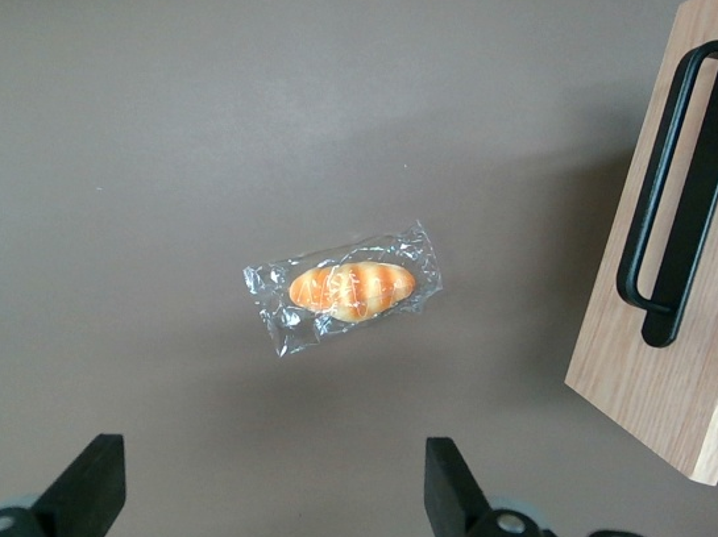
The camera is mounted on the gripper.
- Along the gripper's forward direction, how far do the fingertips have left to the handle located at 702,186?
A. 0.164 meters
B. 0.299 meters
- A
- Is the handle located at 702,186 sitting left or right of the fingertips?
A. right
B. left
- A
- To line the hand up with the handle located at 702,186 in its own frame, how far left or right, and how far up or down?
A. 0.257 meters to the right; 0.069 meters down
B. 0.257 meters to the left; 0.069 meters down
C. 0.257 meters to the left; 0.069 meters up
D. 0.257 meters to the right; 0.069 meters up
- D
